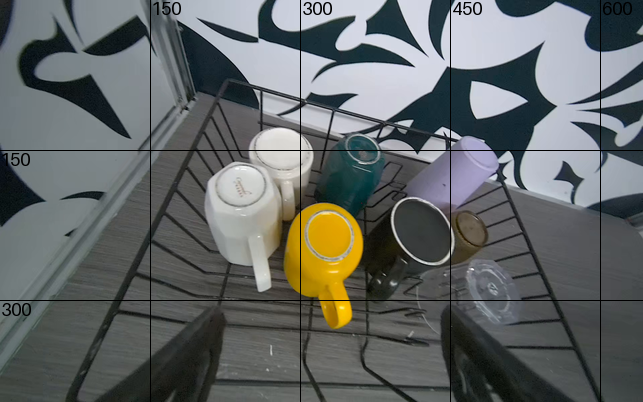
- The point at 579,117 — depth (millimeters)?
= 436
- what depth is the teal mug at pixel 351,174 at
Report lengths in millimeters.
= 269
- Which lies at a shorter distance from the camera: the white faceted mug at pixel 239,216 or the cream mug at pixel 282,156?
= white faceted mug
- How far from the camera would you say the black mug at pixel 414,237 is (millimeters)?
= 244
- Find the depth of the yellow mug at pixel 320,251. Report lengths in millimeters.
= 213
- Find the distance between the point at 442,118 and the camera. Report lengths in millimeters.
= 468
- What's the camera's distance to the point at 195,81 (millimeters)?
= 465
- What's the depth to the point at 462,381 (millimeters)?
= 80
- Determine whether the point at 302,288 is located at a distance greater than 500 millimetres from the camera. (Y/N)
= N
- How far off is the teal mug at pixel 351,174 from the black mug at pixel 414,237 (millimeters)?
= 96
